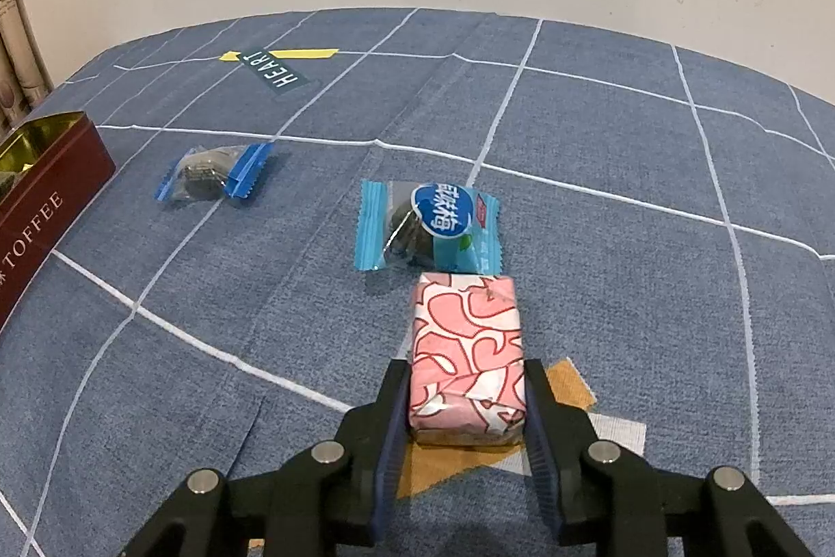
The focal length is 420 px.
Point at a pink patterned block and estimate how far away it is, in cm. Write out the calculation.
Pixel: (468, 336)
Endpoints: (412, 357), (522, 362)
Size in pixels = sqrt((522 - 412)^2 + (362 - 357)^2) = 110 px
Real size ≈ 3.0 cm
Distance = focal length * real size / size in pixels = 420 * 3.0 / 110 = 11.5 cm
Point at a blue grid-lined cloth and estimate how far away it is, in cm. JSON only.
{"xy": [710, 237], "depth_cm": 16.8}
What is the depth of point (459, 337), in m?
0.115
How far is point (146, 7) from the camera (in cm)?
43.4
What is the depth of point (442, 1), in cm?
36.3
